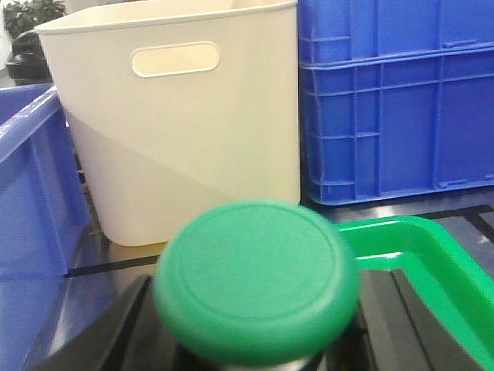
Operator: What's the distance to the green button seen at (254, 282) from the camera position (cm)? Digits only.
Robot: 8.3
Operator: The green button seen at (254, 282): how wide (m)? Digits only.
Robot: 0.035
